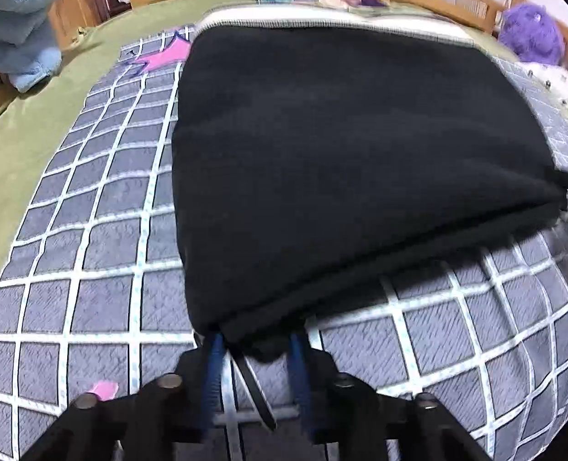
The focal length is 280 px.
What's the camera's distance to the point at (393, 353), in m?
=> 0.115 metres.
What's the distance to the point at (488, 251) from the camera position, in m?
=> 0.150 metres.
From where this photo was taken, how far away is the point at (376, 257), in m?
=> 0.112 metres.
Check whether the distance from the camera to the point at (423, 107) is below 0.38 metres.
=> Yep.
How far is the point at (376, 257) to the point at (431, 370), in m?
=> 0.064 metres.
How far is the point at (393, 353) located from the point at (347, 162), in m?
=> 0.091 metres.
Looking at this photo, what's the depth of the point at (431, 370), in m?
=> 0.110 metres.
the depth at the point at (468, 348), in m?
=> 0.115 metres.
